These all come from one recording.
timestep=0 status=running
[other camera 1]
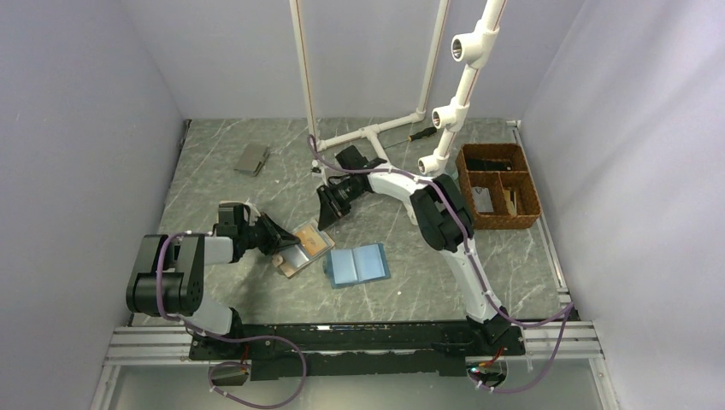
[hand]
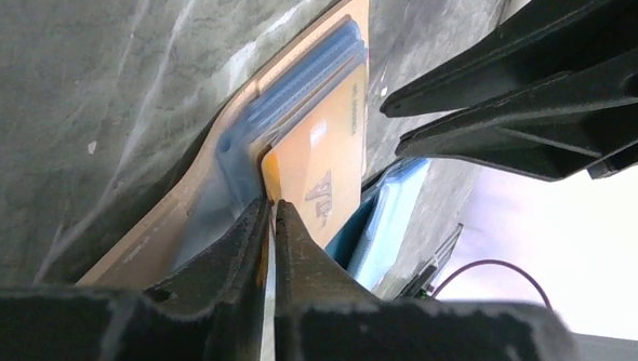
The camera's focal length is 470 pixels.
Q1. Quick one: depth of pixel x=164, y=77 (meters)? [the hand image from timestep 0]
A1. 0.107 m

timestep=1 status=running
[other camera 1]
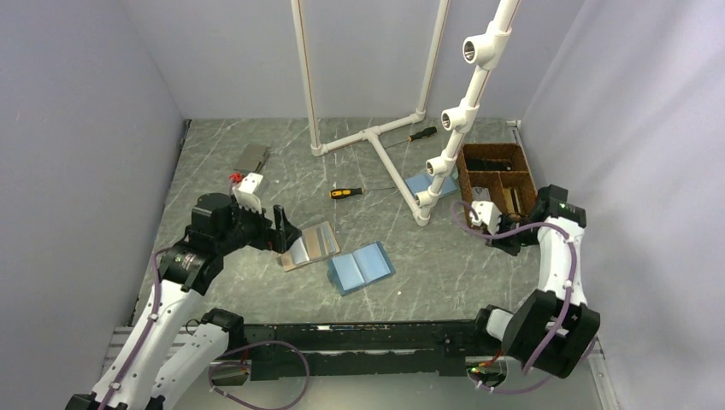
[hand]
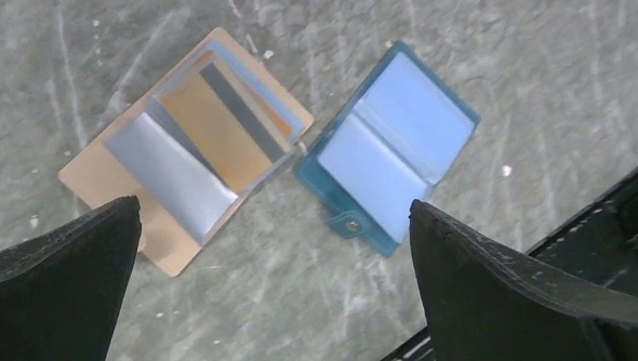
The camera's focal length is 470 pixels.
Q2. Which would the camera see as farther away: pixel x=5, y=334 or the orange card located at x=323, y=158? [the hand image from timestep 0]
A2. The orange card located at x=323, y=158

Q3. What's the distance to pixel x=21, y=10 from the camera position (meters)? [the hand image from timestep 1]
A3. 0.299 m

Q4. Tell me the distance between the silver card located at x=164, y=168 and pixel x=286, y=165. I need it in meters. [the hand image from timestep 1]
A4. 0.092 m

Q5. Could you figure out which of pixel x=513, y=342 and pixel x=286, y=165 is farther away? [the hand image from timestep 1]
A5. Pixel x=286, y=165

